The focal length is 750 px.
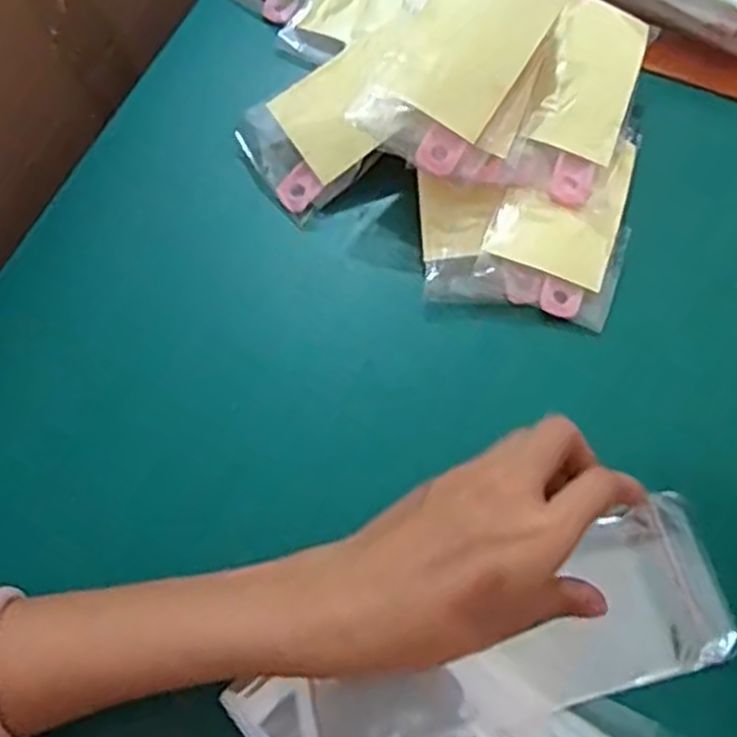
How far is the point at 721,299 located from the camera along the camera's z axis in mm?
370

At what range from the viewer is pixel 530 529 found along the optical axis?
10.91 inches

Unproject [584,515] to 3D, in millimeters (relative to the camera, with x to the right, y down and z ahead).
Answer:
(82, 56, 291)

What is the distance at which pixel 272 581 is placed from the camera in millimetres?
285

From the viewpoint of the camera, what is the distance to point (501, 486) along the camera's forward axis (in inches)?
11.12

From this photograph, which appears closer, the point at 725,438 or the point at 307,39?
the point at 725,438

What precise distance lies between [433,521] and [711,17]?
320 mm

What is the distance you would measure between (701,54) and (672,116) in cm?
4.9

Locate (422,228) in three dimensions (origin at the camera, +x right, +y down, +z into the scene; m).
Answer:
(0.028, -0.073, 0.387)

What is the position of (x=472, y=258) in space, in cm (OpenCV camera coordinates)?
(5.2, -5.6, 37.4)

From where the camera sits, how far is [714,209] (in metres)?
0.387

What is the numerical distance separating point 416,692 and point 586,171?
25.7cm

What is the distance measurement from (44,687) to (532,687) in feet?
0.616

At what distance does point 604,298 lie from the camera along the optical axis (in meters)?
0.373

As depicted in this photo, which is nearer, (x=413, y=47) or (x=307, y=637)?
(x=307, y=637)

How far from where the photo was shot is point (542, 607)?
1.007 feet

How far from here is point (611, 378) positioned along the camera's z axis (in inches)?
14.44

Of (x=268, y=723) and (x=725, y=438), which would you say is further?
(x=725, y=438)

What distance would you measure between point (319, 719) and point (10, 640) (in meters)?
0.124

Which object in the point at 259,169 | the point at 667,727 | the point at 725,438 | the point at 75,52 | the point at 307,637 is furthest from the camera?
the point at 75,52

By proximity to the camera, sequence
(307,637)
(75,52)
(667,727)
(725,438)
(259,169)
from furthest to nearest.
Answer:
1. (75,52)
2. (259,169)
3. (725,438)
4. (667,727)
5. (307,637)

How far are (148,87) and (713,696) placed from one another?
1.370 ft

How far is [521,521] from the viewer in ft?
0.910
